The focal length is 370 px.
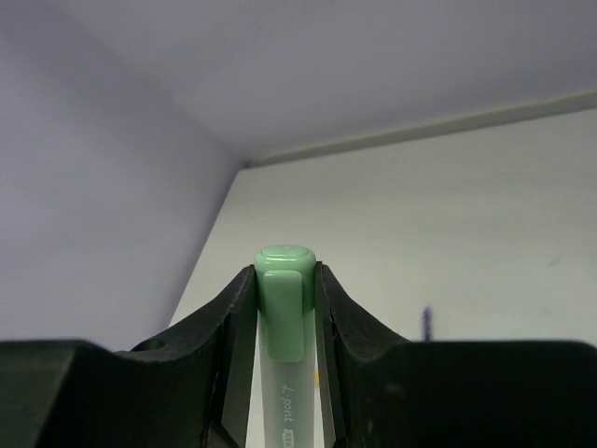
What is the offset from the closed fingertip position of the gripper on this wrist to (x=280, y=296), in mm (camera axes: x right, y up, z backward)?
(-2, -7, 8)

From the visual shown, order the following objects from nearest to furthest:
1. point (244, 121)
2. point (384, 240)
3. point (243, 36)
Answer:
1. point (384, 240)
2. point (243, 36)
3. point (244, 121)

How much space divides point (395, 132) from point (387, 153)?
56 millimetres

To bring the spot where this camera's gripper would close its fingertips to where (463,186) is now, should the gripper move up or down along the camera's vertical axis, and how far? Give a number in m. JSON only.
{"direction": "up", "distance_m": 0.071}

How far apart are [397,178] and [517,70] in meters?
0.198

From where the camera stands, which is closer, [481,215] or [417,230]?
[481,215]

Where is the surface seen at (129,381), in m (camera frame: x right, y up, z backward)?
(-0.020, -0.018, -0.044)

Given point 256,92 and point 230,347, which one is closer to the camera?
point 230,347

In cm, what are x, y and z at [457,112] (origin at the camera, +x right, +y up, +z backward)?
(23.3, 16.9, -54.3)

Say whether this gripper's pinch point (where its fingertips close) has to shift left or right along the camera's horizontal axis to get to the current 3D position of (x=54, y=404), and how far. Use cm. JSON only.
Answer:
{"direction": "left", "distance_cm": 1.6}

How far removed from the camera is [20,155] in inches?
23.29

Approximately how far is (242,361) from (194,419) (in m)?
0.040

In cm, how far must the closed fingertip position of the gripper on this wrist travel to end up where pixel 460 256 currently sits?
33.7

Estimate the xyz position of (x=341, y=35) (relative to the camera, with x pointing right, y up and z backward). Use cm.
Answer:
(5.6, 25.7, -49.1)

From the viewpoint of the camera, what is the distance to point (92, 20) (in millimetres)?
628

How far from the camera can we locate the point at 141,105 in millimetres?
731

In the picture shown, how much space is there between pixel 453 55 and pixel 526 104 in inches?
4.71

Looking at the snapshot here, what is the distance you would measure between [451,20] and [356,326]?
0.456m

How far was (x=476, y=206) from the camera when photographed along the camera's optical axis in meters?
0.444

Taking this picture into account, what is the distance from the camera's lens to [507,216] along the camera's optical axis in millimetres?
413

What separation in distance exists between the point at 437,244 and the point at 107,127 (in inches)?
24.21

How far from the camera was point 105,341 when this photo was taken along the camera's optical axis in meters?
0.684

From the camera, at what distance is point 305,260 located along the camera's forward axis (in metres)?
0.140

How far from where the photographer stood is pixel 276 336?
14.8 centimetres

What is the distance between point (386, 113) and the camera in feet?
1.963

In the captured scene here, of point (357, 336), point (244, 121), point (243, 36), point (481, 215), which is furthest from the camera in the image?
point (244, 121)

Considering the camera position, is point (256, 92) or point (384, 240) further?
point (256, 92)
